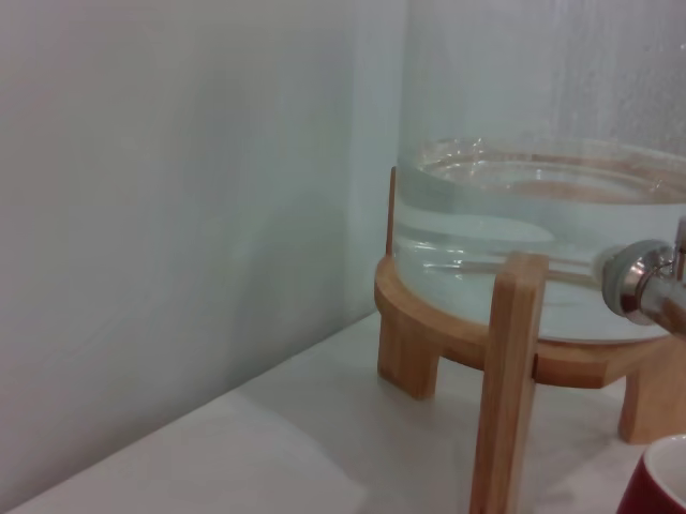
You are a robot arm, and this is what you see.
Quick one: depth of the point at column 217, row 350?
39.2 cm

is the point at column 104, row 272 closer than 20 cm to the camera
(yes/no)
no

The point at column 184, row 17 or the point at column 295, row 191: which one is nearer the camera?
the point at column 184, row 17

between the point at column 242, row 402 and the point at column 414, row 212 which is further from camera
the point at column 242, row 402

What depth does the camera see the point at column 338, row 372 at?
42.4 cm

